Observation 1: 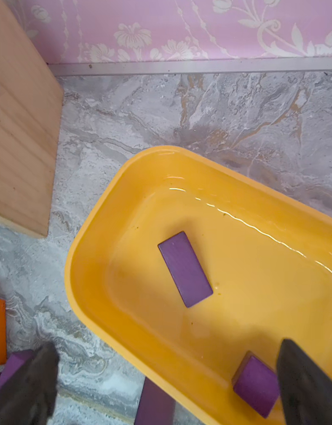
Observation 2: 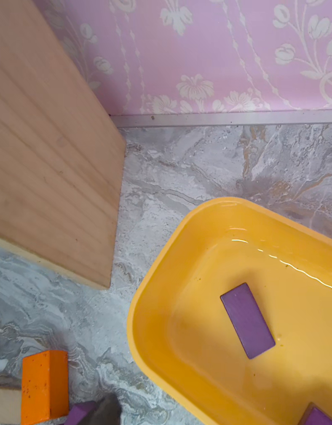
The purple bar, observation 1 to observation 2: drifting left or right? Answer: Right
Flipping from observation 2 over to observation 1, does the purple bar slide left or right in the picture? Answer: Left
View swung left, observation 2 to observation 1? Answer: No
